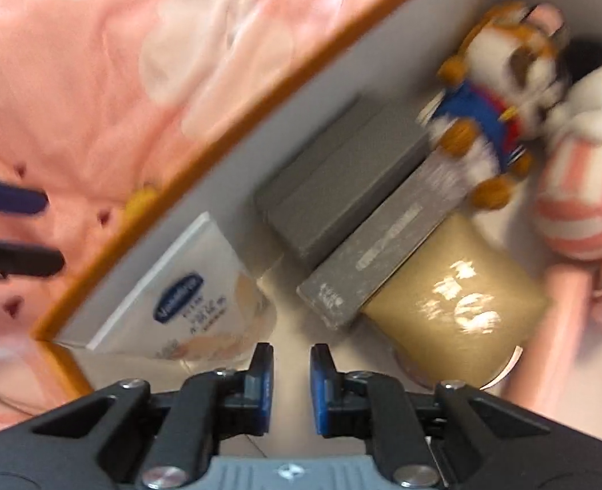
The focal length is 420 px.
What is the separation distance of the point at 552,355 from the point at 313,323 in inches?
4.96

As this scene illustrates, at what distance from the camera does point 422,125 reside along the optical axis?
0.167 meters

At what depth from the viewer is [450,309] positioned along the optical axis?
0.162 metres

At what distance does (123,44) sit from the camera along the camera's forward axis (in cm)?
25.1

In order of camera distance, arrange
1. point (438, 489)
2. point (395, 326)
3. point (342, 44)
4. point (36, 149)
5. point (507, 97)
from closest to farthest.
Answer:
point (438, 489) → point (342, 44) → point (395, 326) → point (507, 97) → point (36, 149)

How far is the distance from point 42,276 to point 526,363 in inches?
9.42

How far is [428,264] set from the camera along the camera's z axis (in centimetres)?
17.0

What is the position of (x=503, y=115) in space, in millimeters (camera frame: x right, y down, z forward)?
(103, -66, 194)

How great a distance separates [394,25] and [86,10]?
0.217 m

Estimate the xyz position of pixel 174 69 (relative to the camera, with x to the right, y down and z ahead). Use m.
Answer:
(-0.083, -0.116, 0.259)

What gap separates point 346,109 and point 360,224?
4.9 cm

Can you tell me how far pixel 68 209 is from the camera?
269 mm

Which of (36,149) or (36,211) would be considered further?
(36,149)

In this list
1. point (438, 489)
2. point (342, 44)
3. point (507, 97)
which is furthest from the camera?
point (507, 97)

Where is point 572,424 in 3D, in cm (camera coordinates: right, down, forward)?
(14.8, 9.6, 18.4)

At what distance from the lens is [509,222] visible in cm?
22.1

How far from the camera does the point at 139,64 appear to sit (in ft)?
0.835

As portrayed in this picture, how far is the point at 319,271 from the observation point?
0.176 meters

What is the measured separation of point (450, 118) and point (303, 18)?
119 millimetres

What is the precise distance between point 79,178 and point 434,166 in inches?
8.96

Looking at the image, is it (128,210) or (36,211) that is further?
(128,210)

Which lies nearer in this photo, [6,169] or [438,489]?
[438,489]

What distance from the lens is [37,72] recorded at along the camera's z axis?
22.9cm
